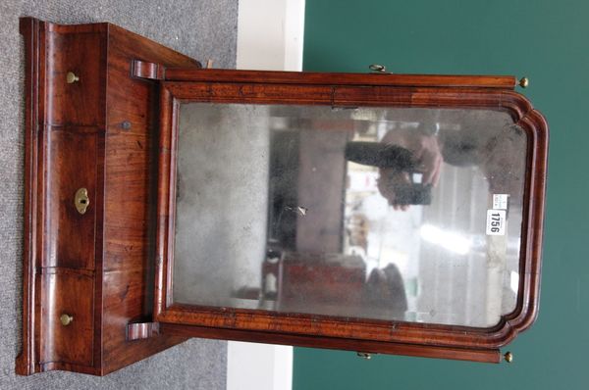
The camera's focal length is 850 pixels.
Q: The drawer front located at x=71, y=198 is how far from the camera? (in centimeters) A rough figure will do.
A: 103cm
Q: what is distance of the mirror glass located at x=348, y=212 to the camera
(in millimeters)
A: 1063mm
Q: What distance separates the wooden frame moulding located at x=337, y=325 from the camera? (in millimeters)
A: 1046mm
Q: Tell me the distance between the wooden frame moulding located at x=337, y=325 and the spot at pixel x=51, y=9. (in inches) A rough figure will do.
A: 21in
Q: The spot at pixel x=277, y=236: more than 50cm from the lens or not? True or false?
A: True
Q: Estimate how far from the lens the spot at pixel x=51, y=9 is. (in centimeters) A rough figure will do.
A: 106cm
